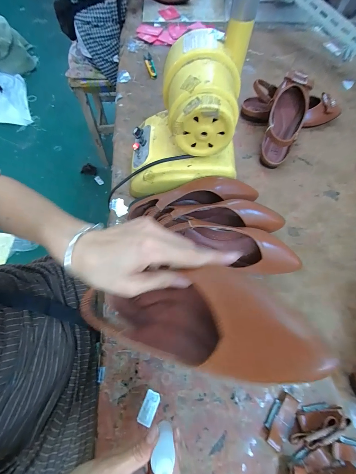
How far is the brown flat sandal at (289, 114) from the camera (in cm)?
45.9
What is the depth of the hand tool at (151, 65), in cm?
60.8
